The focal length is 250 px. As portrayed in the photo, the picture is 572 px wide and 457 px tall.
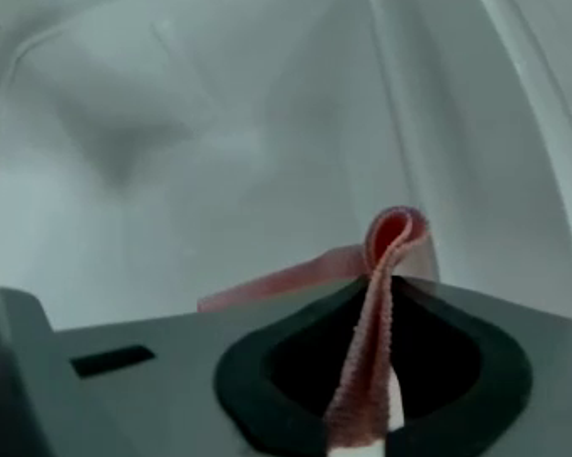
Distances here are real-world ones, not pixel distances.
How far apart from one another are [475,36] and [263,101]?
0.754ft

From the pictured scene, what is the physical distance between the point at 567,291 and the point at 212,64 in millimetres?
274

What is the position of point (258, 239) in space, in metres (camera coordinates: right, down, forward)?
(-0.028, 0.011, 0.277)

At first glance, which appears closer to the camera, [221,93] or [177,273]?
[221,93]

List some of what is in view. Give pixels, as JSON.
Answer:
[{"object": "red cloth", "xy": [381, 239]}]

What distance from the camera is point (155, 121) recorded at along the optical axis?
0.272 meters

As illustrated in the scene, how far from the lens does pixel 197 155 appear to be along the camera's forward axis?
29.2 centimetres

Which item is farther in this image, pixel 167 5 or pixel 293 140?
pixel 293 140

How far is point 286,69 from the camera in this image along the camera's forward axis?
0.212 metres

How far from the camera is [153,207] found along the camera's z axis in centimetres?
29.8

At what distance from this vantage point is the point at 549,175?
0.165 feet

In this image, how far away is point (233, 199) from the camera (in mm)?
283

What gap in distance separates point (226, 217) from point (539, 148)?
273 millimetres

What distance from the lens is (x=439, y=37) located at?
0.279 feet

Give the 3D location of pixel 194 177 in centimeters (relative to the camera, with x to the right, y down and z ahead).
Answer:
(-10.3, -5.2, 29.1)

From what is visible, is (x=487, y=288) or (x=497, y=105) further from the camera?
(x=487, y=288)

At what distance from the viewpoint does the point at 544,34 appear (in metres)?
0.041
